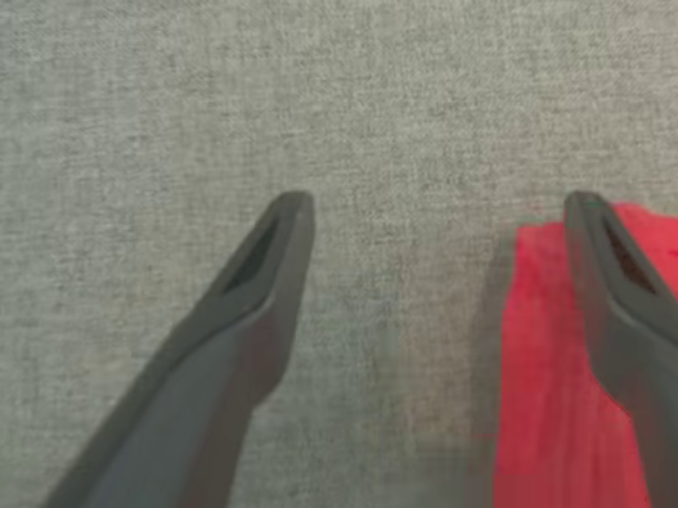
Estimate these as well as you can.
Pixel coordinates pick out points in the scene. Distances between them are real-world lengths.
What is the direct line distance between pixel [627, 472] and pixel [153, 336]? Round it.
9 cm

What's the spatial distance between pixel [355, 263] and pixel [364, 52]? Round it.
5 cm

What's the camera depth reading for pixel [153, 336]? Round it.
13 cm

Depth reading at pixel [627, 472]? Round it.
11 cm

